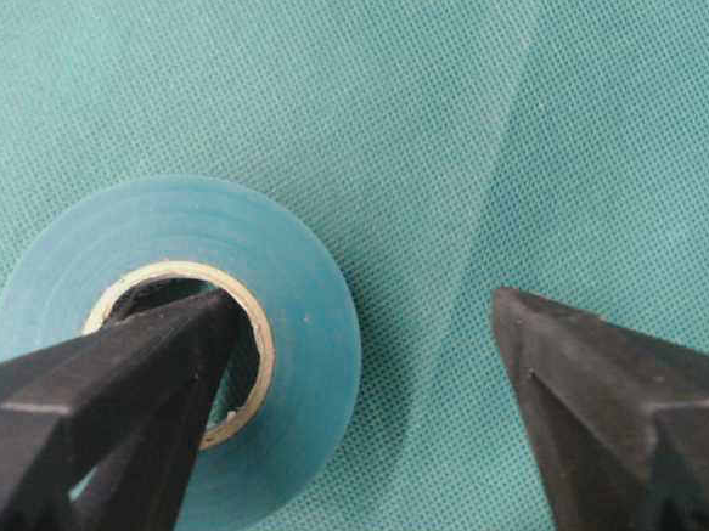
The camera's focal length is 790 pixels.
Range to the teal roll at (304, 331) in cm? -> 15.3 centimetres
Distance of the point at (637, 278) from camera < 40 centimetres? Return a boolean. -> true
Depth estimate for the point at (232, 122), please. Report lengths in cm. -> 17.3 centimetres
How far is the point at (62, 130) from the teal roll at (304, 331) in cm? -> 7.0 centimetres
Find the depth of the point at (212, 23). Report lengths in cm. -> 17.5 centimetres
In this picture, how far from the camera is the point at (551, 199) in cm? -> 17.6 centimetres
Give me the depth of the point at (455, 218). Report lengths in cm. -> 17.4 centimetres
